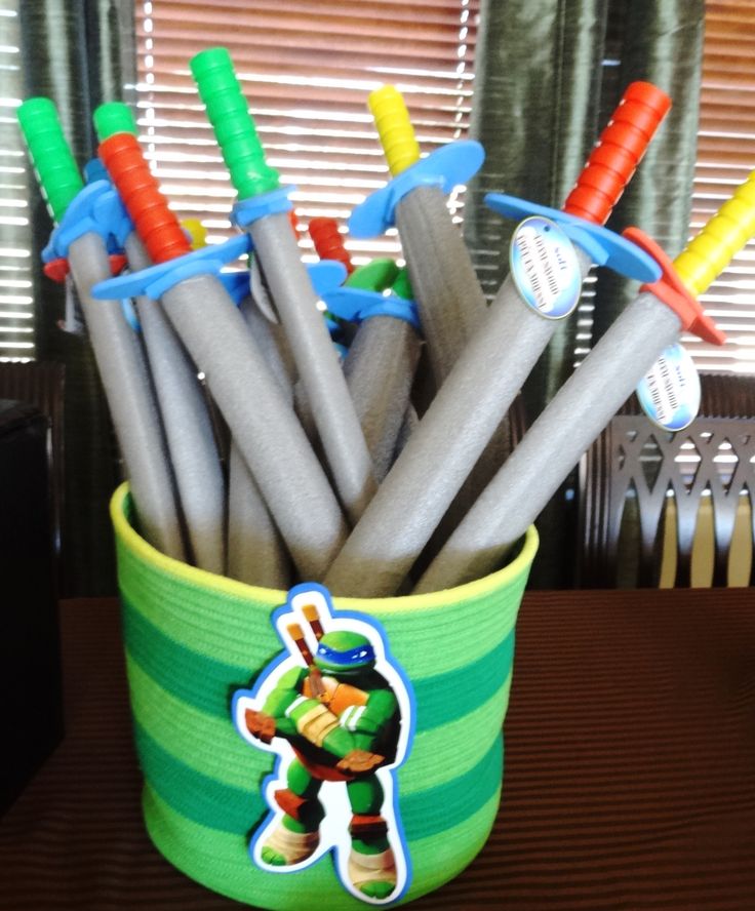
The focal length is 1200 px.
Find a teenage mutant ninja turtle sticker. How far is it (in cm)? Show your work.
Position in the image: (330, 748)
Edges: (315, 585), (355, 896)
Span in pixels = √((355 - 315)² + (896 - 585)²) = 314 px
Actual span ≈ 20.3 cm
Depth = focal length · actual span / span in pixels = 1200 · 20.3 / 314 = 77.6 cm
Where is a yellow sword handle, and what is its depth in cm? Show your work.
Position in the image: (394, 128)
Edges: (382, 86), (405, 169)
Span in pixels = √((405 - 382)² + (169 - 86)²) = 86 px
Actual span ≈ 6.6 cm
Depth = focal length · actual span / span in pixels = 1200 · 6.6 / 86 = 92.1 cm
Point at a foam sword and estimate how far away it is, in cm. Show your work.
Position in the image: (502, 354)
Edges: (354, 592), (662, 95)
Span in pixels = √((662 - 354)² + (592 - 95)²) = 585 px
Actual span ≈ 37.9 cm
Depth = focal length · actual span / span in pixels = 1200 · 37.9 / 585 = 77.7 cm
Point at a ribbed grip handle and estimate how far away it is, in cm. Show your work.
Position in the image: (232, 123)
Edges: (204, 50), (259, 194)
Span in pixels = √((259 - 204)² + (194 - 50)²) = 154 px
Actual span ≈ 10.3 cm
Depth = focal length · actual span / span in pixels = 1200 · 10.3 / 154 = 80.3 cm
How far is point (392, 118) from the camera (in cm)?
91.7
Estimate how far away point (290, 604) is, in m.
0.738
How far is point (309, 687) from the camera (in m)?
0.765
